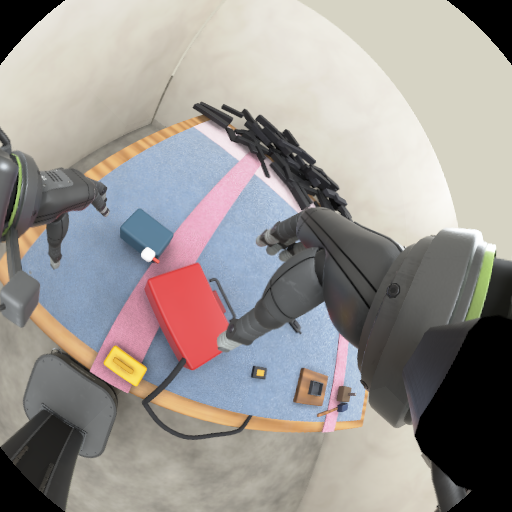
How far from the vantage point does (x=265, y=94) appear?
45.88 inches

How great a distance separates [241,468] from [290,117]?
276.1 cm

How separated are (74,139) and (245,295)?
1575 millimetres

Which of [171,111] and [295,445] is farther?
[171,111]

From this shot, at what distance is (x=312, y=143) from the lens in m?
1.388

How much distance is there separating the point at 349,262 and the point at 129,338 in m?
0.464

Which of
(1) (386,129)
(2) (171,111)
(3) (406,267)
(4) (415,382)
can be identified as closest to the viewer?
(4) (415,382)

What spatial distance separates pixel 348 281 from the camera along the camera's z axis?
57mm

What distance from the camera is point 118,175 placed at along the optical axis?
1.525ft

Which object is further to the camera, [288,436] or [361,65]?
[288,436]

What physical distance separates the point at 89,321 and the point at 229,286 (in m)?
0.407

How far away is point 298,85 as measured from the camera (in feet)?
3.422

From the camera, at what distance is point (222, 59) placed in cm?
96.6

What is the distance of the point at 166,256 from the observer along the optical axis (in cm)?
48.1

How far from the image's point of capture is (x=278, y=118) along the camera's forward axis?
1.303 meters

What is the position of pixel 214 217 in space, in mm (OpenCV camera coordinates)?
(-142, -132, 638)

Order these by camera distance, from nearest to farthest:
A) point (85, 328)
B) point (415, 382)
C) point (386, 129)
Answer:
point (415, 382) → point (85, 328) → point (386, 129)

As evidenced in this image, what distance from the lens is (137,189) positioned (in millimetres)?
496

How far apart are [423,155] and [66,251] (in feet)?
7.305

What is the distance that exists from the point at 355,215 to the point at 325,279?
2012mm

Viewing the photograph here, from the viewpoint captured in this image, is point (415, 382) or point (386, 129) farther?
point (386, 129)

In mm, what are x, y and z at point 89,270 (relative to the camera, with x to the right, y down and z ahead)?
(-399, 35, 339)

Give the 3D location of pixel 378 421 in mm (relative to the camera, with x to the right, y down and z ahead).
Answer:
(1119, 1512, 1030)
